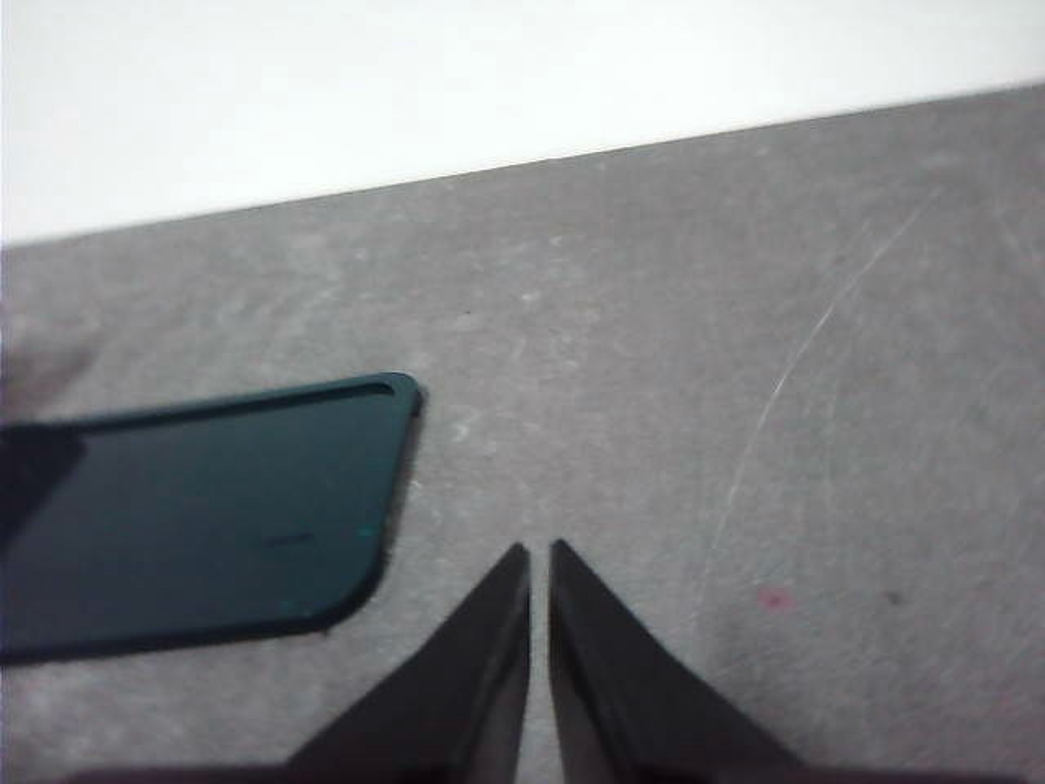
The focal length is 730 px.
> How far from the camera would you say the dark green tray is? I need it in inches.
It's about 12.7 inches away.
